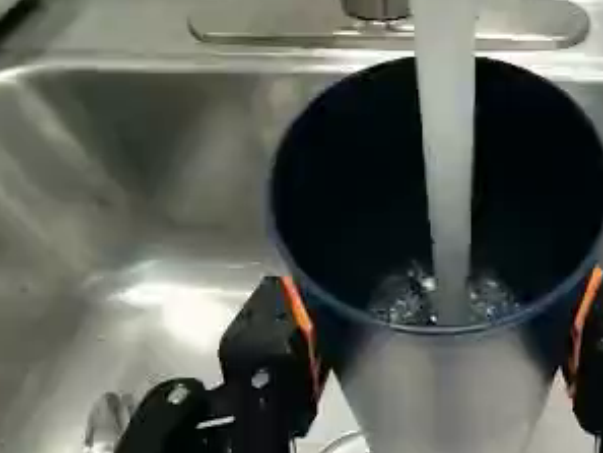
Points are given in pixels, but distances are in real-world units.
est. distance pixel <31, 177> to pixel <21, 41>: 90 mm
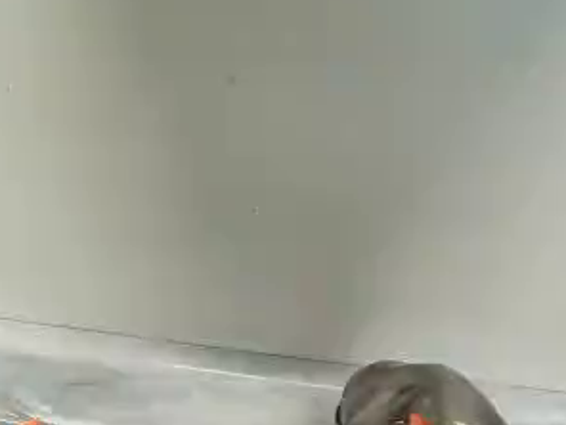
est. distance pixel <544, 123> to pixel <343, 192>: 104 mm
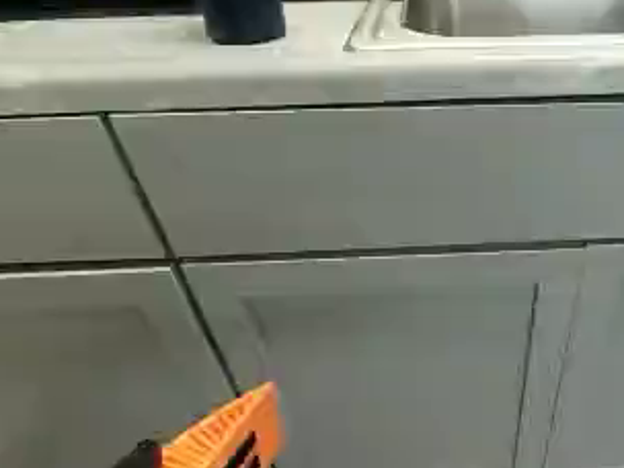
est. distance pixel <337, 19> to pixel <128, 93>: 222 mm
